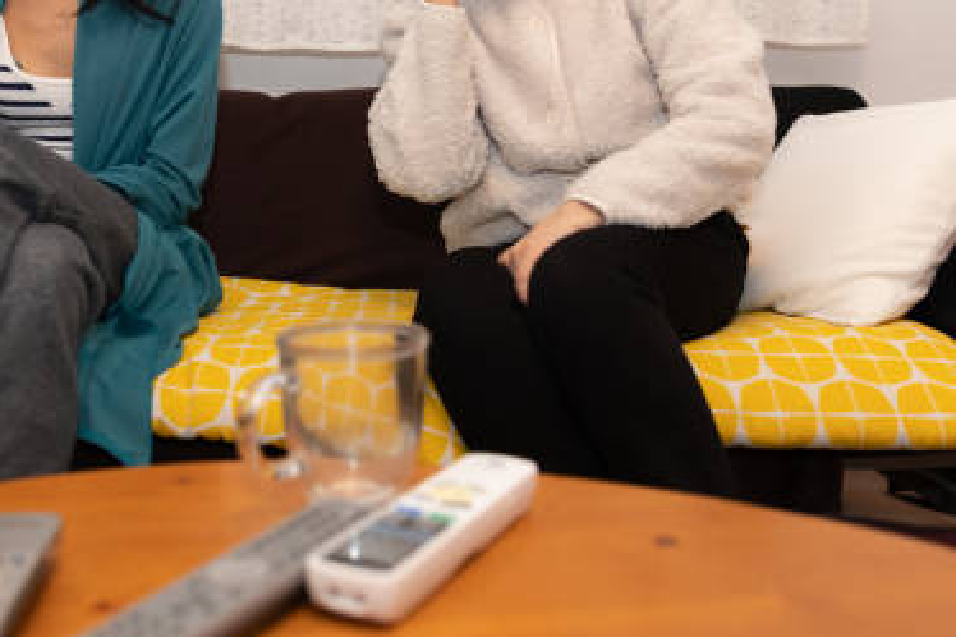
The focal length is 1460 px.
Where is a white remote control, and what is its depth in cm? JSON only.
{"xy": [420, 538], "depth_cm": 82.1}
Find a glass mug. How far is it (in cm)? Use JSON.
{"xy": [343, 408], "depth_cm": 87.9}
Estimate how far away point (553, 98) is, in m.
1.583
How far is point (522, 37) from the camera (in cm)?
159.5
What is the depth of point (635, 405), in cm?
125.7
